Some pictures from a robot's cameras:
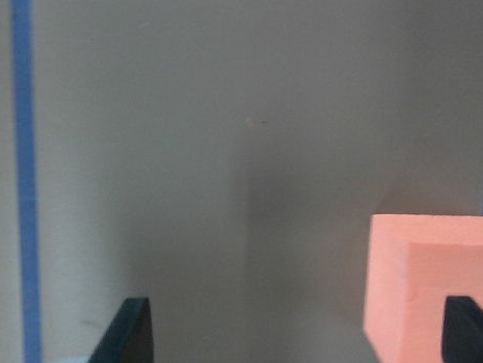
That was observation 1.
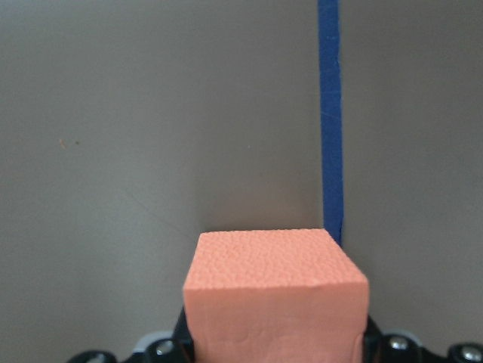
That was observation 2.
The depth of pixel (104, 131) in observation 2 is 17 cm.
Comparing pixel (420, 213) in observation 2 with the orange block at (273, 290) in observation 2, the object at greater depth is pixel (420, 213) in observation 2.
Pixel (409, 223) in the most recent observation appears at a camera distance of 18 cm.
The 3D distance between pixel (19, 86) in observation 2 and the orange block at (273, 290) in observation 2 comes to 15 cm.
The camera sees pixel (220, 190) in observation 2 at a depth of 17 cm.
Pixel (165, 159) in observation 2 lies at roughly 17 cm from the camera.
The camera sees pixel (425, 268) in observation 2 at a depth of 18 cm.
